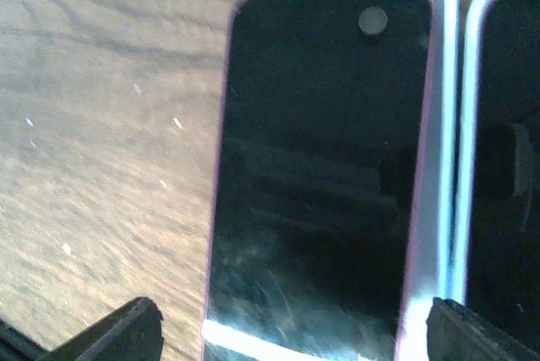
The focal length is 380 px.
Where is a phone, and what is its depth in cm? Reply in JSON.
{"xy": [330, 239], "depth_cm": 12.6}
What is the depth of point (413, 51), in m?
0.116
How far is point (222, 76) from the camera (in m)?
0.163
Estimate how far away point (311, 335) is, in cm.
12.8
